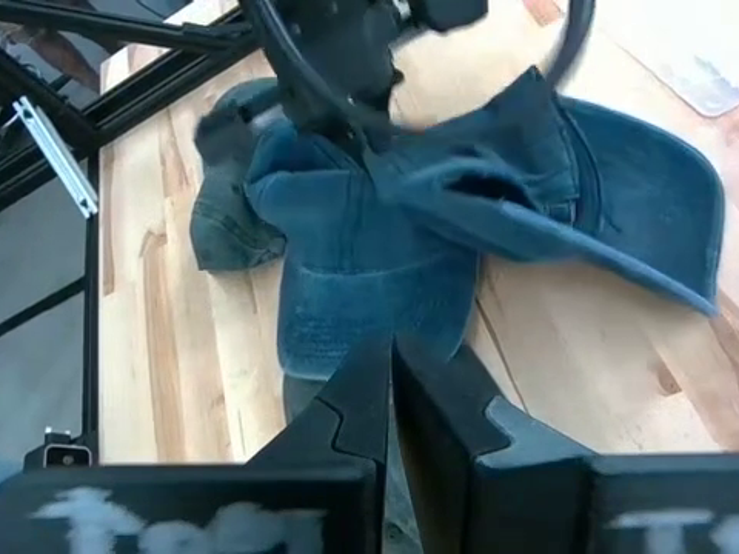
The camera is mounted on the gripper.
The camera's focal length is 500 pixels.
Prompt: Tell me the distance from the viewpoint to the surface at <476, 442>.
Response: About 6 cm.

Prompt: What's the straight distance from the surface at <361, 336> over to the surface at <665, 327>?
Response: About 19 cm.

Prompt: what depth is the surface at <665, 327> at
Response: About 32 cm.

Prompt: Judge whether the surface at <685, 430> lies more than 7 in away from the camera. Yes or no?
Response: Yes.

